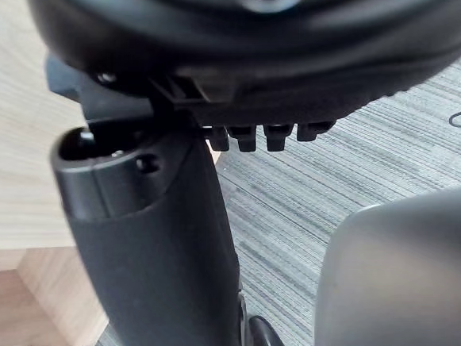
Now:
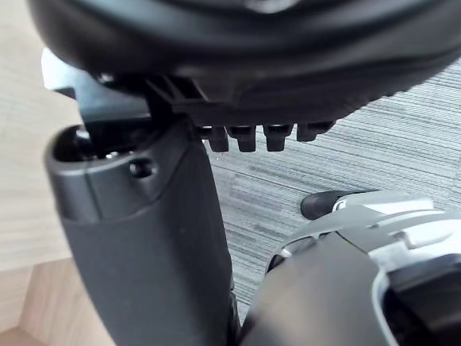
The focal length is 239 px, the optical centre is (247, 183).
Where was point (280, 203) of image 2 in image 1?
[270, 228]
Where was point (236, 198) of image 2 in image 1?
[231, 211]
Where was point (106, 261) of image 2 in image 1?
moved
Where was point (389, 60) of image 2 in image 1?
on the gripper
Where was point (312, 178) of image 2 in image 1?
[306, 213]
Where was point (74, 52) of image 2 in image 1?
on the gripper
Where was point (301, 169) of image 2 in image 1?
[298, 200]
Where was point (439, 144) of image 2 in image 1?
hidden
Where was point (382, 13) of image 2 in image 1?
on the gripper
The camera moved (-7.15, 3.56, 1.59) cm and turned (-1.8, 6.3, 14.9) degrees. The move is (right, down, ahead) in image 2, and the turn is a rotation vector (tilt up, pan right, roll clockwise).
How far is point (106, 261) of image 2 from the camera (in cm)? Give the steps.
Match in image 1: it moved, so can't triangulate
Depth by eye ≈ 5.0 cm
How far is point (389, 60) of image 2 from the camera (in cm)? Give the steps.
Match in image 1: it moves with the camera, so can't triangulate
Depth by eye ≈ 4.7 cm
